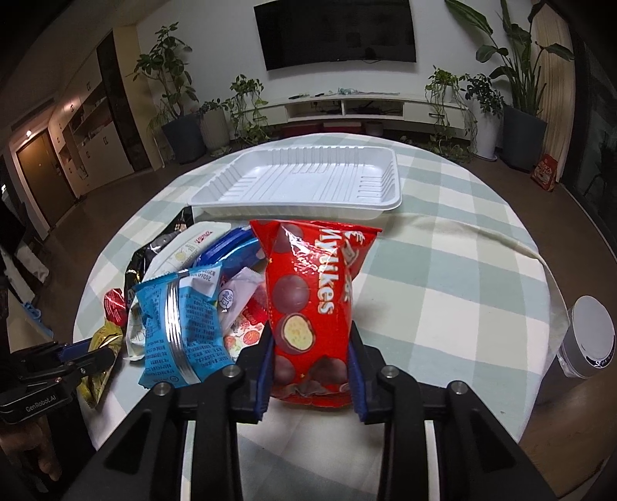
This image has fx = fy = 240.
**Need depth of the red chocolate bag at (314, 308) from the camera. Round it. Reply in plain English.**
The camera is 10cm from the red chocolate bag at (314, 308).

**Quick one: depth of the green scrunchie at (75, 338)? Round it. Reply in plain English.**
I can't find the green scrunchie in this picture.

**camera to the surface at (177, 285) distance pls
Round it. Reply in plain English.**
I'd say 14cm.

